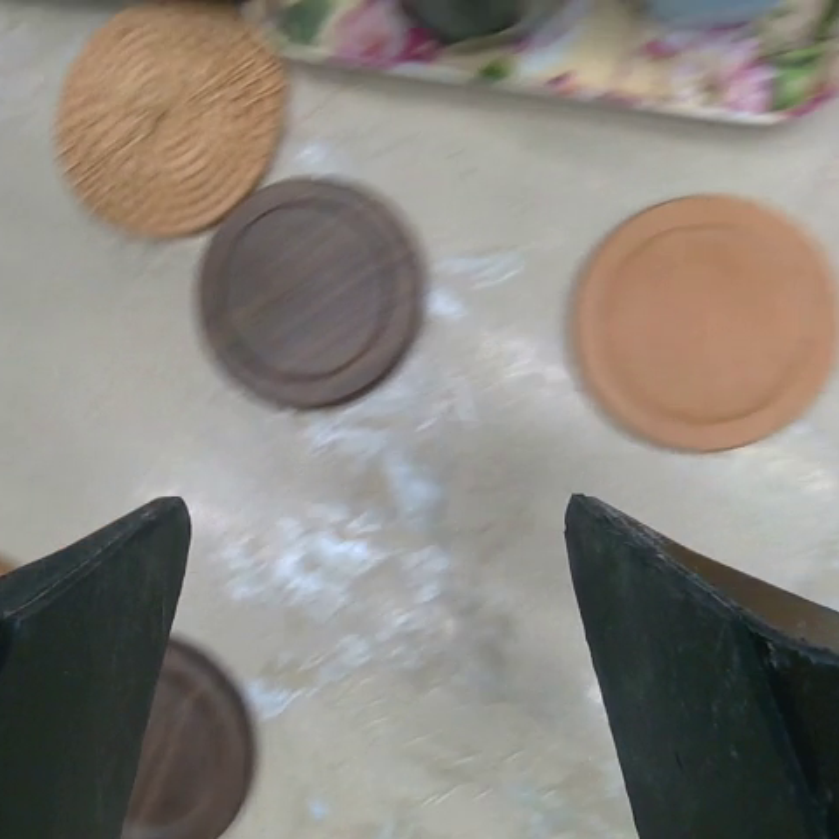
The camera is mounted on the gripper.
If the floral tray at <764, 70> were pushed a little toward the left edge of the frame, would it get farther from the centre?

no

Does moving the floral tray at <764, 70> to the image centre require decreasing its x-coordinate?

yes

